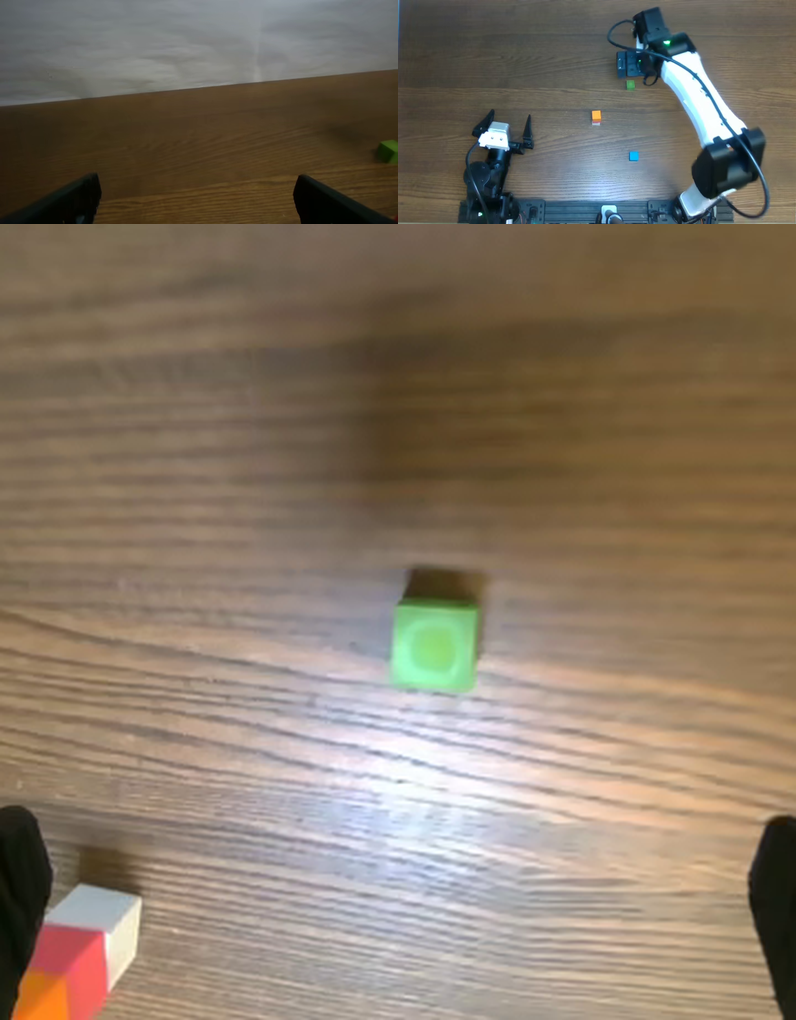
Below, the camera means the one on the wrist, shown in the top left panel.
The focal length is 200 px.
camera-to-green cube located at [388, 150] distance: 32.7 centimetres
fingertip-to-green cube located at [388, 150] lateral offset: right 30.3 centimetres
